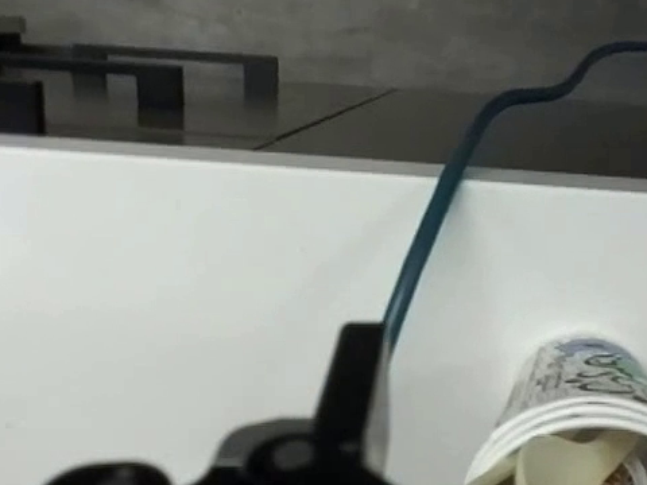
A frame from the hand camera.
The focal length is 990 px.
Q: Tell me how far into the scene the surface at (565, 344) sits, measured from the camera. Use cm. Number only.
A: 40.3
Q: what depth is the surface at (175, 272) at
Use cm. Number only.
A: 45.0
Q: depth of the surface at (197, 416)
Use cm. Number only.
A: 46.3
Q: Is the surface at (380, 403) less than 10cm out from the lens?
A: nope
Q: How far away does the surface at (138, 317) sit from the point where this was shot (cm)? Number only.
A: 45.9
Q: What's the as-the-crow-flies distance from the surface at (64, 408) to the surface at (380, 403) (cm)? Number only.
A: 36.0
